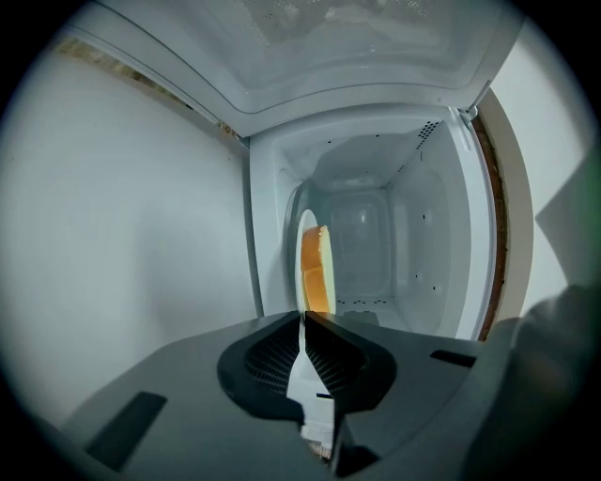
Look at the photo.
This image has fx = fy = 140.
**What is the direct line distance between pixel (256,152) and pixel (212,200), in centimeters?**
About 6.9 centimeters

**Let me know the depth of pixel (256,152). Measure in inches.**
About 5.2 inches

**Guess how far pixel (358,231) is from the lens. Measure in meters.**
About 0.354 meters

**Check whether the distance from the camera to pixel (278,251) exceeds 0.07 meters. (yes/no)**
Yes

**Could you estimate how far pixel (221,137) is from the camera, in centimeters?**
About 11.3 centimeters

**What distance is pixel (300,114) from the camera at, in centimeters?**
About 9.6 centimeters

